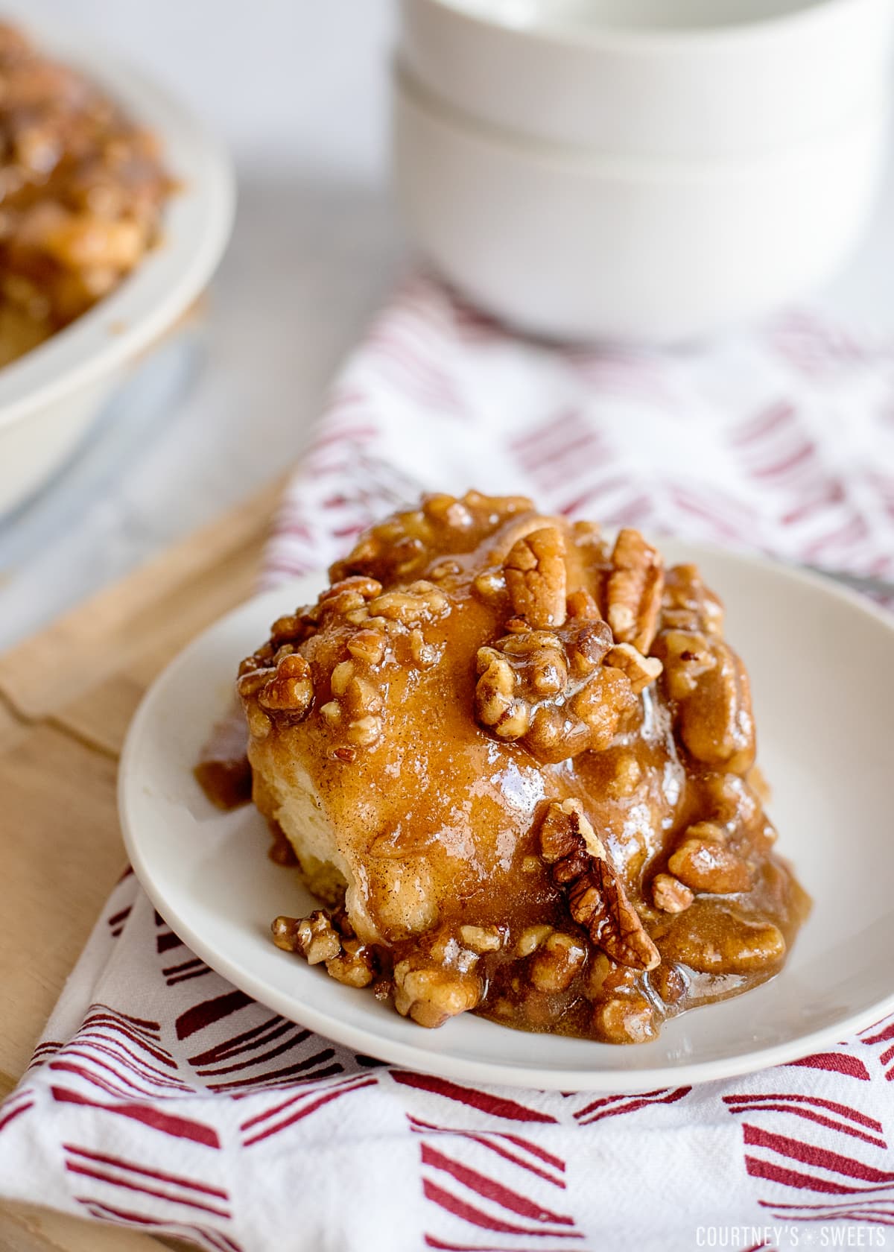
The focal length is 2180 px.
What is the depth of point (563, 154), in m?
0.55
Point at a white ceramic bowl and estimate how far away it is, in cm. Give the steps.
Pixel: (626, 224)
Opposite edges: (401, 209), (859, 232)
Size in the image = √((859 − 401)² + (232 − 209)²) = 459 px
Actual size ≈ 12.1 cm
Depth = focal length × actual size / size in the image = 2180 × 12.1 / 459 = 57.5 cm
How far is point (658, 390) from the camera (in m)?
0.59
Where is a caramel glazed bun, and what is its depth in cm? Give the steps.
Pixel: (518, 778)
Opposite edges: (333, 567), (719, 993)
Size in the image = √((719 − 333)² + (993 − 567)²) = 575 px
Actual size ≈ 10.2 cm
Depth = focal length × actual size / size in the image = 2180 × 10.2 / 575 = 38.7 cm
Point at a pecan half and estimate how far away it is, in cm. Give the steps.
Pixel: (594, 887)
Opposite edges: (548, 808), (640, 968)
Size in the image = √((640 − 548)² + (968 − 808)²) = 185 px
Actual size ≈ 3.2 cm
Depth = focal length × actual size / size in the image = 2180 × 3.2 / 185 = 37.7 cm
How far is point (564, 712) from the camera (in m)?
0.39
